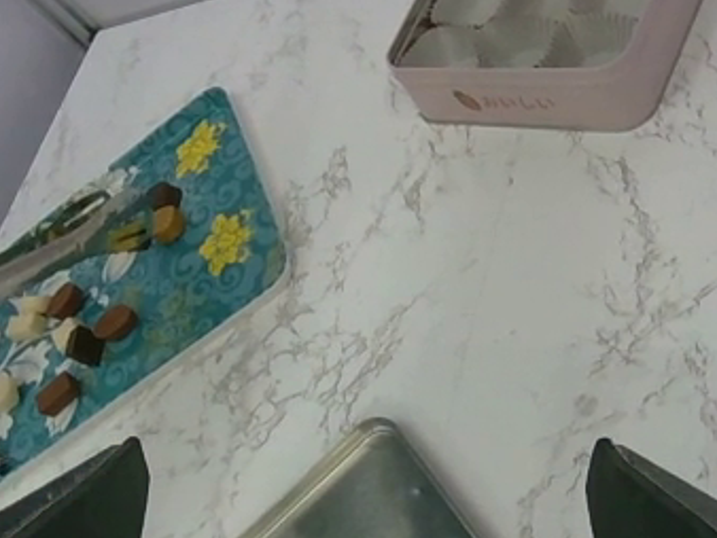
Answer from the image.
Prompt: The surface at (355, 348) and the surface at (191, 534): distance? Spell it out.
Response: seven inches

Prompt: Camera-wise, the surface at (331, 242) or the surface at (276, 471), which is closer?
Response: the surface at (276, 471)

Prompt: please estimate depth for the surface at (554, 54)
Spell it out.
Response: twenty-two inches

Prompt: What's the z-distance of the surface at (355, 348) from the camera? Spell it out.
Response: twenty-two inches

Prompt: At what distance from the camera does the surface at (701, 212) appear? Spell it out.
Response: eighteen inches

Prompt: What's the z-distance of the surface at (520, 481) from the camera? Spell it out.
Response: seventeen inches

